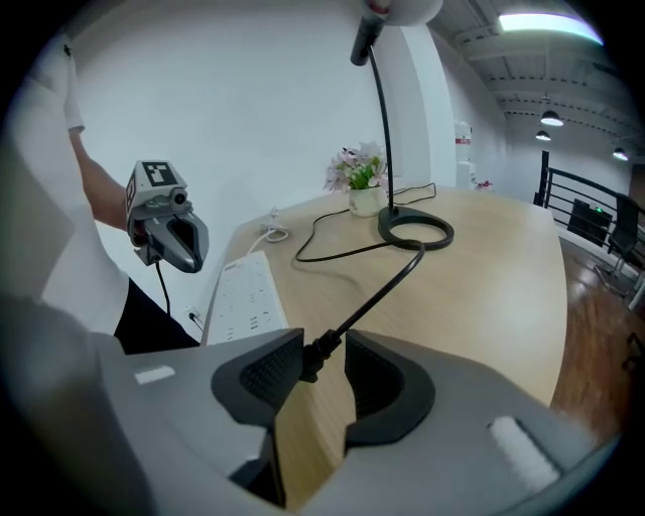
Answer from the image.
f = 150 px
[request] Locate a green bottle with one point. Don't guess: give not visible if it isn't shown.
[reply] not visible
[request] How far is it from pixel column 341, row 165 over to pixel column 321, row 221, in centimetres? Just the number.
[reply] 17.5
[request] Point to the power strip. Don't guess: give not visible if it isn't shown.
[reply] column 242, row 297
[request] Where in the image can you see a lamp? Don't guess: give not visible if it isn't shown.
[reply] column 415, row 234
